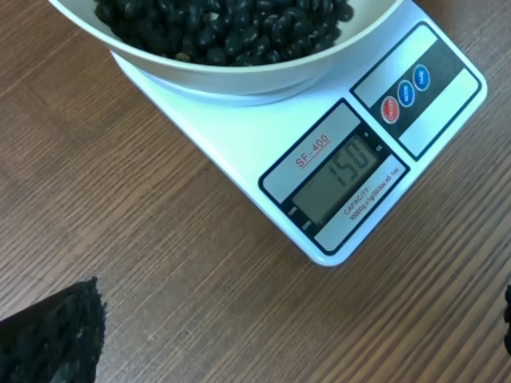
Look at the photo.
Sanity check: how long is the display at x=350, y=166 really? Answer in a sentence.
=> I'd guess 5.1 cm.
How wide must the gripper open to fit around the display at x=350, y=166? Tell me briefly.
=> Just about 2.1 cm.
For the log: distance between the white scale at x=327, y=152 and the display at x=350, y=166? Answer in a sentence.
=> My estimate is 1.5 cm.
